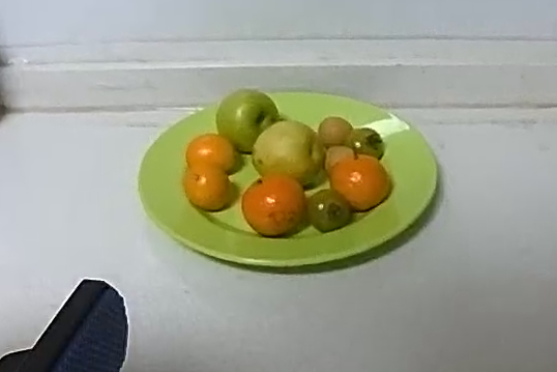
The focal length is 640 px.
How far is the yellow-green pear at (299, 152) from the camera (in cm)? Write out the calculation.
Physical size ≈ 5.0 cm
Edges: (256, 142), (323, 159)
Size in pixels = √((323 − 256)² + (159 − 142)²) = 69 px
Distance = focal length × physical size ÷ size in pixels = 640 × 5.0 ÷ 69 = 46.4 cm
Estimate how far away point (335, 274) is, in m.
0.400
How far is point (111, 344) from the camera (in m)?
0.106
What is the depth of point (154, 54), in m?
0.579
